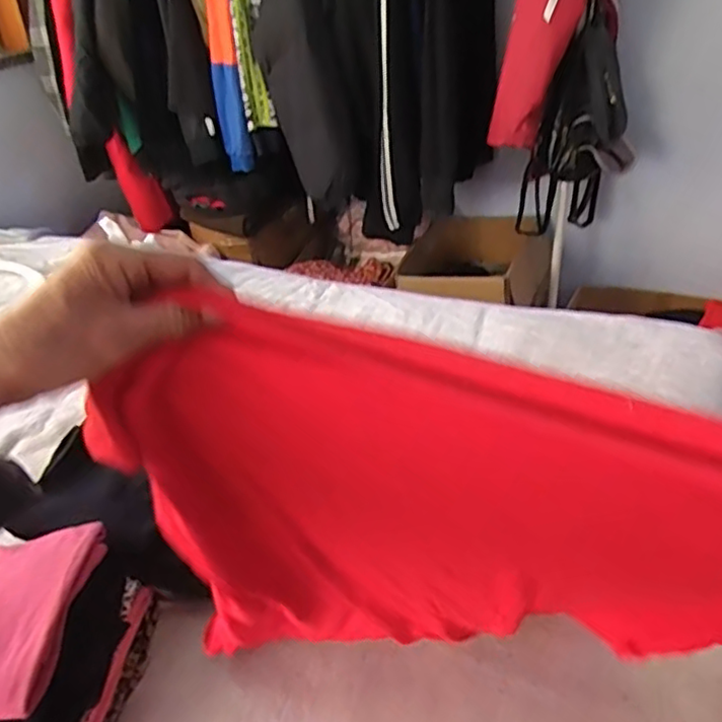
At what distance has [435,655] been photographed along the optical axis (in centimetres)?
63.4

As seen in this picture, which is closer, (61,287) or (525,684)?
(61,287)

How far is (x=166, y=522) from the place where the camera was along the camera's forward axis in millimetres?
405

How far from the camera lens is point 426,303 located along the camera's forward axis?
116.4cm

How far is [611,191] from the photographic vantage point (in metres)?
1.63

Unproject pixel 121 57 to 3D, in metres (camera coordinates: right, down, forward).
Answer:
(-0.523, -0.663, 1.414)

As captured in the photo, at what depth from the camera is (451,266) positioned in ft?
5.85

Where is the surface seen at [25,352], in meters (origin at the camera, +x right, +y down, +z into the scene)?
(-0.154, -0.004, 0.299)

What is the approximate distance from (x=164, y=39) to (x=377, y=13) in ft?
1.50

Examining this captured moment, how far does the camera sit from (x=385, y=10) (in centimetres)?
125.0

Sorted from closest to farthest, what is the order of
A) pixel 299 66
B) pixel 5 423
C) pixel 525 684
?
pixel 525 684 < pixel 5 423 < pixel 299 66

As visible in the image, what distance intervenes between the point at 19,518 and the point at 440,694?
0.49 m

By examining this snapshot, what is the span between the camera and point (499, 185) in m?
1.69

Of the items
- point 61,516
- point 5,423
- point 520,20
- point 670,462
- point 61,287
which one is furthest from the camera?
point 520,20

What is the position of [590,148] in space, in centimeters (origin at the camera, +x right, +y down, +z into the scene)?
(48.3, -44.7, 136.4)

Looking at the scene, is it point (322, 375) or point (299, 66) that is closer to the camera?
point (322, 375)

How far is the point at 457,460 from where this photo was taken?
335mm

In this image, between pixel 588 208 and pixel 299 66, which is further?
pixel 588 208

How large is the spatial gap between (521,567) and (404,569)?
0.261 ft

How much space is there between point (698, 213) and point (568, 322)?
79.7cm

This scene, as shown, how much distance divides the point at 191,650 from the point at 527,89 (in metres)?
1.08

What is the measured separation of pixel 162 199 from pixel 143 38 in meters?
0.38

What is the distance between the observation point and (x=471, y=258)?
5.791 feet
